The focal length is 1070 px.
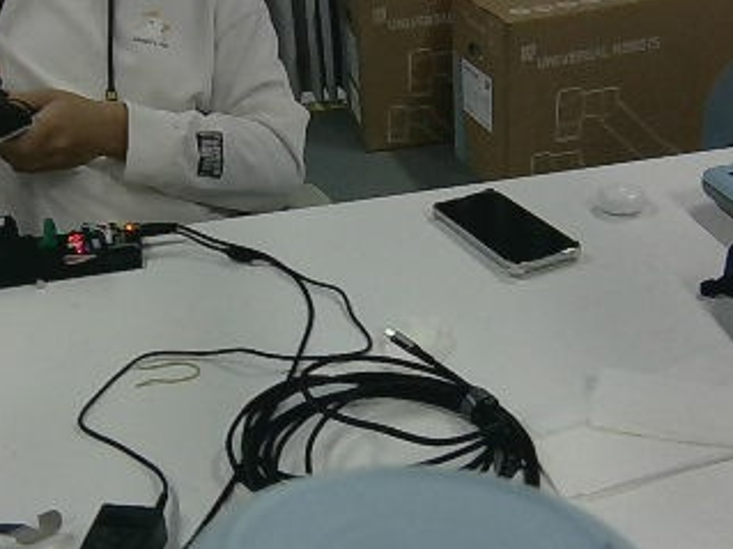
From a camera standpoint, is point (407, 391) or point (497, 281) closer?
point (407, 391)

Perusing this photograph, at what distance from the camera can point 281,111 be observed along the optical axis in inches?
56.66

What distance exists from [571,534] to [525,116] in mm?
2611

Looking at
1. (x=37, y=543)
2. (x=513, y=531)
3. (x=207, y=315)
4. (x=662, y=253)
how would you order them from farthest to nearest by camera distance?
(x=662, y=253) > (x=207, y=315) > (x=37, y=543) > (x=513, y=531)

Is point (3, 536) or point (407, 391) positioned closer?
point (3, 536)

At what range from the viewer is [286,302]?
984 millimetres

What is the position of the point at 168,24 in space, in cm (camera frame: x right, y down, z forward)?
(-25.5, -32.3, 137.5)

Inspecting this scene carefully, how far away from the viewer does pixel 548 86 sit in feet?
8.726

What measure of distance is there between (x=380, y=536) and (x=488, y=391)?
28.83 inches

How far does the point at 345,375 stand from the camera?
854 mm

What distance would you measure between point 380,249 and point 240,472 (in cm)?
35.4

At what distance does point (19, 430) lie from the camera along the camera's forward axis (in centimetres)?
83.1

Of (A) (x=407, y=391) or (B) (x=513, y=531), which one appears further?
(A) (x=407, y=391)

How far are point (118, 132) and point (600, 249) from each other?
1.921ft

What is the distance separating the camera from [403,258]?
1.047 m

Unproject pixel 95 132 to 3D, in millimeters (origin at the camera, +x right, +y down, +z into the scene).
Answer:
(-319, -168, 1247)

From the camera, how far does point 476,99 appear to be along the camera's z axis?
9.274 ft

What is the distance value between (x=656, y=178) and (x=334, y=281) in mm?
396

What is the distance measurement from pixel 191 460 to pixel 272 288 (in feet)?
0.833

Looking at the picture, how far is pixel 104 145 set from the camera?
126.0cm

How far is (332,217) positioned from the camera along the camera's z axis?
1.133m

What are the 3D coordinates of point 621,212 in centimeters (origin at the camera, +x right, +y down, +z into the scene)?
(25.9, -6.3, 110.4)

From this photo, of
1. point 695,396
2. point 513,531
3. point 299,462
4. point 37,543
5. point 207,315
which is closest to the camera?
point 513,531
